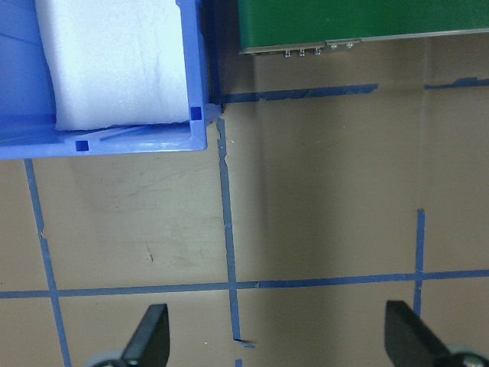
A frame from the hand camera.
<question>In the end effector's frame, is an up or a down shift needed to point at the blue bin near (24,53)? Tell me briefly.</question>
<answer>It's up.</answer>
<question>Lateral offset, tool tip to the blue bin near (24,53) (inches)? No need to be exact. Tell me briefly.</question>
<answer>Close to 9 inches left.</answer>
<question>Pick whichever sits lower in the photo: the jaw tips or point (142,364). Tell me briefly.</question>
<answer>In the photo, point (142,364) appears lower than the jaw tips.</answer>
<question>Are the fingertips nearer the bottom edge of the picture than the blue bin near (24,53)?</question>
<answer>Yes.</answer>
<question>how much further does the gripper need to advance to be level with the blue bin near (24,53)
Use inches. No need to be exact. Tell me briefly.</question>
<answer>8 inches or so.</answer>
